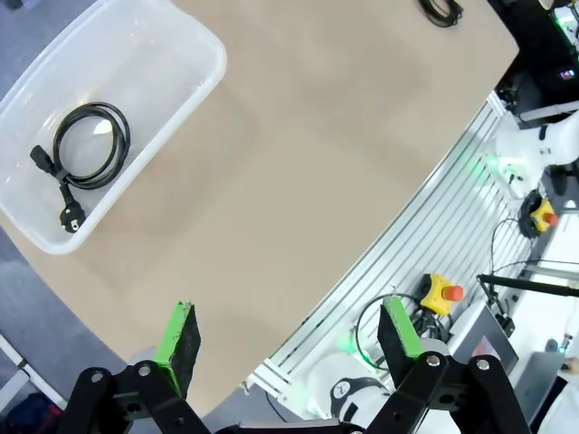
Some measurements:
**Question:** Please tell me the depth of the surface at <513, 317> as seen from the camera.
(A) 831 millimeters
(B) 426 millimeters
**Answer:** (A) 831 millimeters

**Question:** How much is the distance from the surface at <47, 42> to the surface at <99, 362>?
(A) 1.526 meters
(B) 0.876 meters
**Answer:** (A) 1.526 meters

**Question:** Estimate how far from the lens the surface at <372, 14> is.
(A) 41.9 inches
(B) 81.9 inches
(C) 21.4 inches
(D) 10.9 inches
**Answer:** (C) 21.4 inches

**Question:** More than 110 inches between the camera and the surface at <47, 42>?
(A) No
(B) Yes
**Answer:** (A) No

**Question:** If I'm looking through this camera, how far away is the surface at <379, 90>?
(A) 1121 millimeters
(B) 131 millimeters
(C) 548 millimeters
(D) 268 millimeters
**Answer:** (C) 548 millimeters

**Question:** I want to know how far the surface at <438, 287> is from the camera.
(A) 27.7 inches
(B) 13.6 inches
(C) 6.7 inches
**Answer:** (A) 27.7 inches

